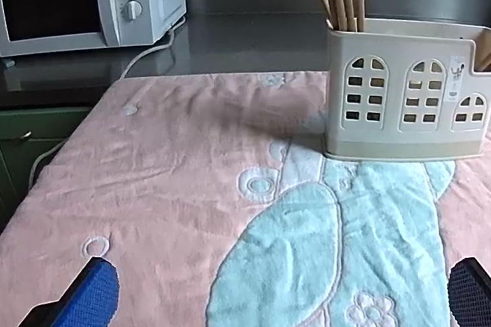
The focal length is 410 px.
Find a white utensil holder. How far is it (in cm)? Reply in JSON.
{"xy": [406, 92], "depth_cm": 40.8}
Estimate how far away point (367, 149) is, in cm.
44.5
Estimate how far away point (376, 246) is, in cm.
33.4
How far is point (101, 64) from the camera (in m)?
0.779
